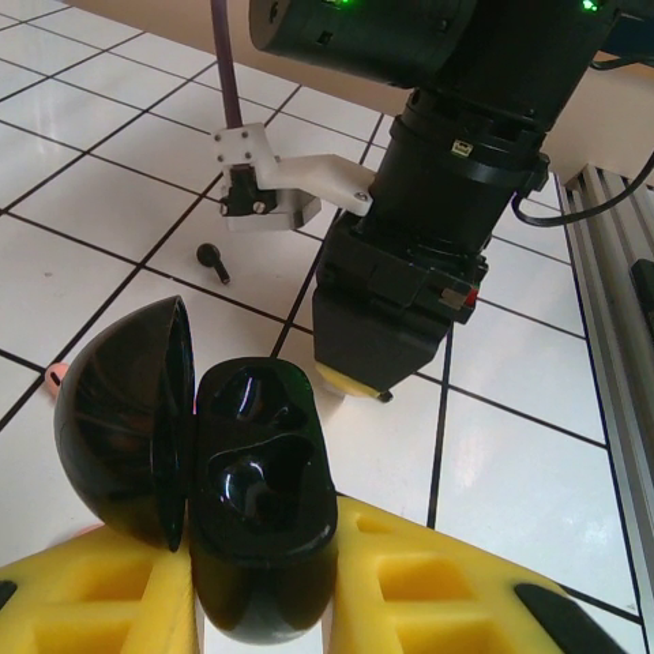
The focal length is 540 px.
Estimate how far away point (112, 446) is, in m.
0.065
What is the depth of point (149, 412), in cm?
6.6
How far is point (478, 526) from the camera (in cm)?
25.7
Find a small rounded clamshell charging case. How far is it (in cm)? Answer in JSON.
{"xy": [151, 448], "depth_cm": 6.3}
